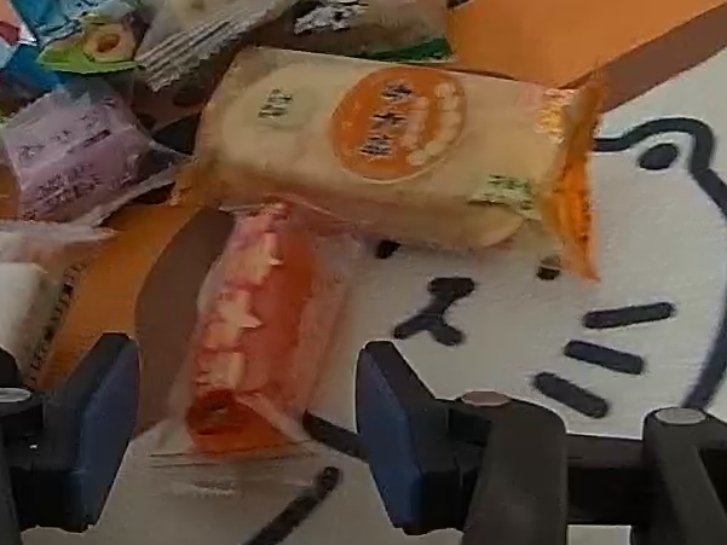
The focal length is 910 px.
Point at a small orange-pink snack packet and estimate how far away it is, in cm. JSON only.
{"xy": [258, 337], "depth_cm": 16.2}
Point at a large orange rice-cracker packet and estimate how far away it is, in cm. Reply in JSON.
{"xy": [397, 144], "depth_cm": 18.5}
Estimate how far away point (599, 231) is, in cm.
17.8
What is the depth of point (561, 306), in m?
0.17
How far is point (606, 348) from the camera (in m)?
0.16
